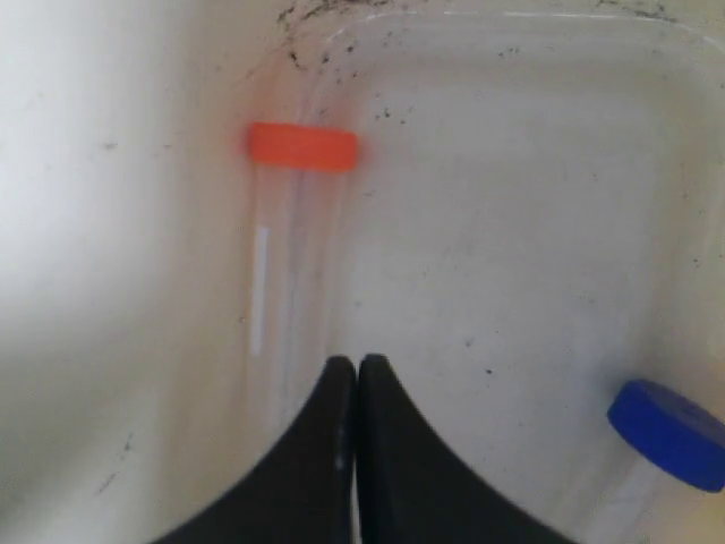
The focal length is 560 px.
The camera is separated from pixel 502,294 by 183 millimeters.
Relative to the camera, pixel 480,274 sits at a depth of 184 millimeters.
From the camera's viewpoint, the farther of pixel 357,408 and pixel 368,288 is pixel 368,288.
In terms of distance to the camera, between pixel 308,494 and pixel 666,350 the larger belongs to pixel 666,350.
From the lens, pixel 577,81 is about 167 millimeters away.
